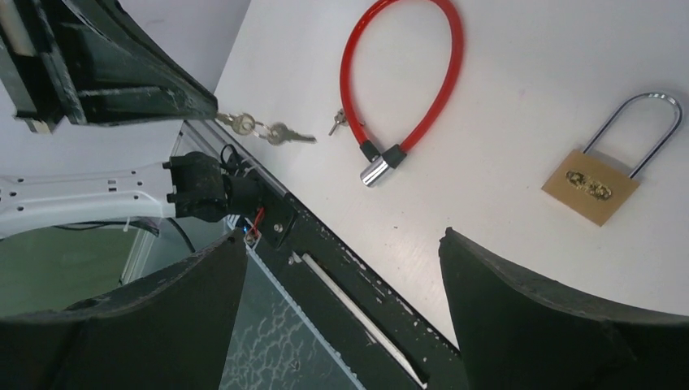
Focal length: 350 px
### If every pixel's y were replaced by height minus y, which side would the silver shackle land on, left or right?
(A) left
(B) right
B

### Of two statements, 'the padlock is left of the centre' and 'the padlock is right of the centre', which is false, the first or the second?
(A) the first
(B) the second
A

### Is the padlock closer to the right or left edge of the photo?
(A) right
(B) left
A

